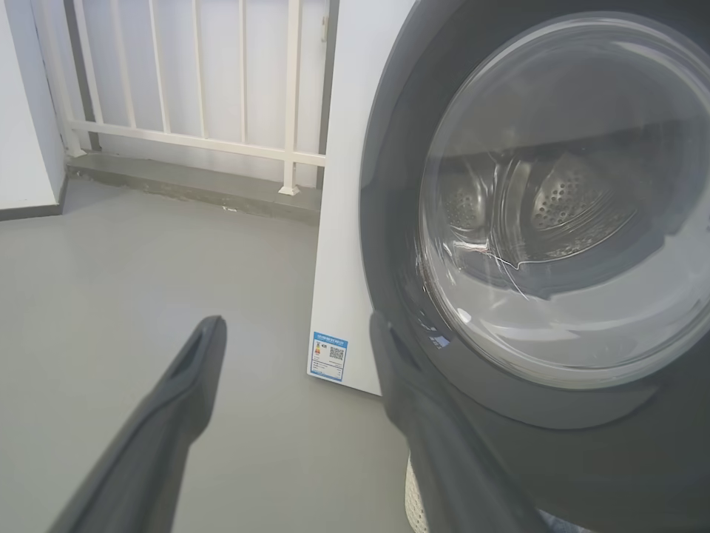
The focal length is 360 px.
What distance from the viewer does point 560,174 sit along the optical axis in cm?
48.3

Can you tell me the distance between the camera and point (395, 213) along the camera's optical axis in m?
0.498

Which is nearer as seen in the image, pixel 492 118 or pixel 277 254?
pixel 492 118

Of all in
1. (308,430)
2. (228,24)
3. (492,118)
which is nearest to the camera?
(492,118)

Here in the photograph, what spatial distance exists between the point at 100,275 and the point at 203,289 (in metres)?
0.303

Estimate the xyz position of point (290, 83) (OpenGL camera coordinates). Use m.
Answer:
(-0.206, 0.586, -1.141)

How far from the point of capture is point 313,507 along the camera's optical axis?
529 millimetres

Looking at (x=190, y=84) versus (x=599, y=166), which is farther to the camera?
(x=190, y=84)

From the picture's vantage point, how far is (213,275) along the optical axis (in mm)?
1014

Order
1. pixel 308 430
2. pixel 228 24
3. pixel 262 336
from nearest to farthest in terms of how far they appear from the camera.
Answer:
pixel 308 430
pixel 262 336
pixel 228 24

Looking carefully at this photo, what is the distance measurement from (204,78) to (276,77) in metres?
0.278

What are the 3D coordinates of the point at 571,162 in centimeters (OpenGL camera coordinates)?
(26.0, 12.6, -47.2)

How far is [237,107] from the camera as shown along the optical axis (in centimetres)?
127.0

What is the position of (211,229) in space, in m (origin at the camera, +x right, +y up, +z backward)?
(-0.512, 0.134, -1.265)

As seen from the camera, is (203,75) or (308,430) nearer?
(308,430)

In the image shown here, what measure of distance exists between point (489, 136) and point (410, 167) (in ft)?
0.331

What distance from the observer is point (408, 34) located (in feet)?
1.287

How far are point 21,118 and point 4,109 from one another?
0.048 m

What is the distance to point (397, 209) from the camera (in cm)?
49.6

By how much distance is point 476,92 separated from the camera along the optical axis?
1.391 feet

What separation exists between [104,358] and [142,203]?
2.966 feet

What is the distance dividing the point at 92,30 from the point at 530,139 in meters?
1.543

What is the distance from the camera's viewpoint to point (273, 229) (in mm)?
1325
